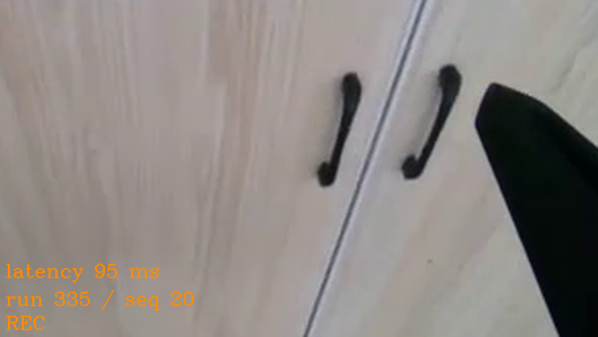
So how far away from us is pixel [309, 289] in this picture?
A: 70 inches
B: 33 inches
B
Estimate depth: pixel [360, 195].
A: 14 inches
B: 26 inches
B
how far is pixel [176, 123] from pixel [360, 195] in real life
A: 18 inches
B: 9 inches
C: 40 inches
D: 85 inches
B
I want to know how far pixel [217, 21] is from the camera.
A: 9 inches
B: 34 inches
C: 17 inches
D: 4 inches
C
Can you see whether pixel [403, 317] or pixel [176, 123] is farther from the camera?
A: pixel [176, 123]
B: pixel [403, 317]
B
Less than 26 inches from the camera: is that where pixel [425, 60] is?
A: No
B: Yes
B
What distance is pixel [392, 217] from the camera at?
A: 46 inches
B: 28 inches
B
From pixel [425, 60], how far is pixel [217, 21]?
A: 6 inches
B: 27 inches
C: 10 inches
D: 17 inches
A
